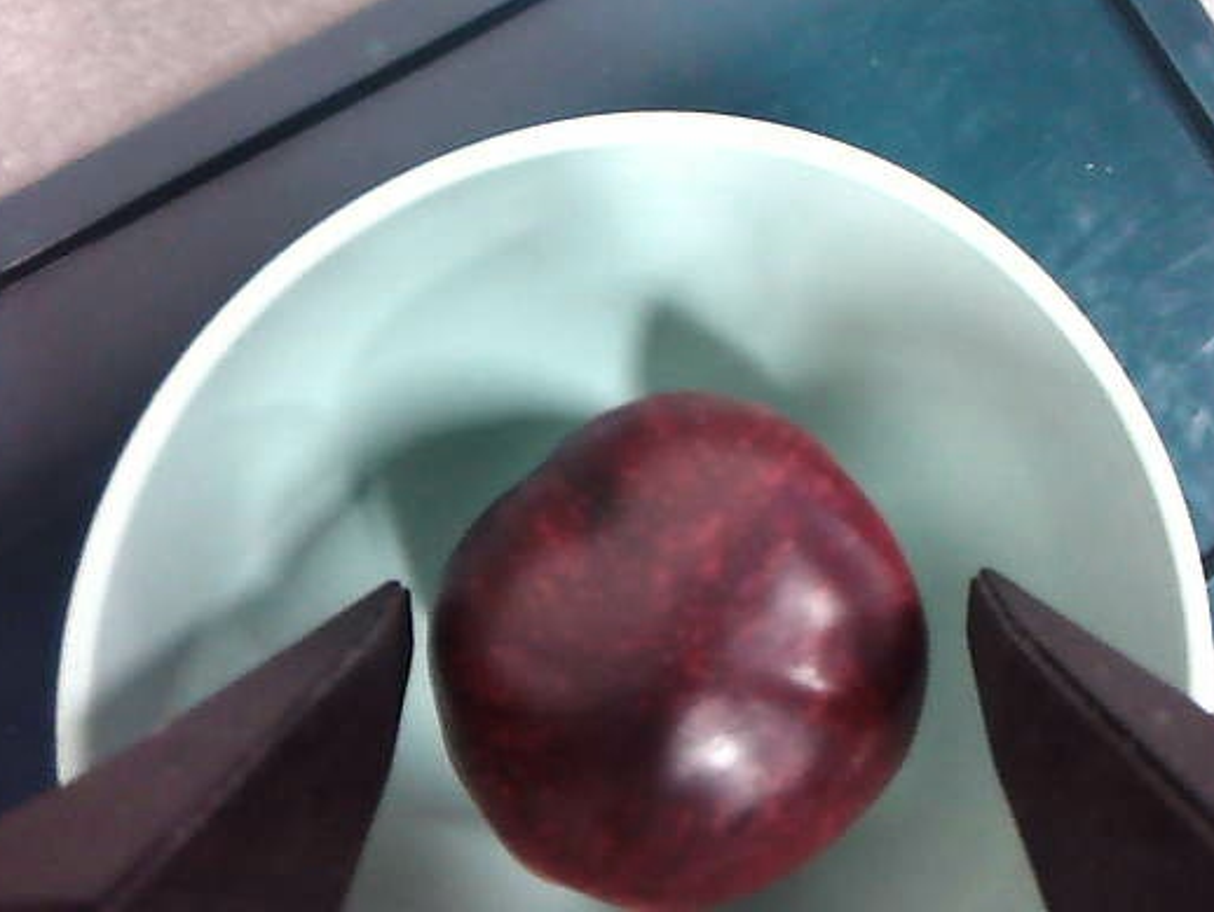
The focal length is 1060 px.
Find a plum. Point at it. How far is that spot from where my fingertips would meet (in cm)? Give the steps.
Where the fingertips would meet: at (703, 606), depth: about 12.3 cm
Plum: at (678, 645), depth: about 10.7 cm
Forward = object depth - fingertip depth = 10.7 - 12.3 = -1.6 cm
Right of the fingertips: about -0.3 cm
Down from the fingertips: about 0.0 cm
Total distance = sqrt(forward^2 + right^2 + down^2) = sqrt((-1.6)^2 + (-0.3)^2 + 0.0^2) = 1.6 cm
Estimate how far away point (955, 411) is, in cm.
14.4
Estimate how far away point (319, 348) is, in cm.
12.5
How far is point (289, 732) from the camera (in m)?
0.092
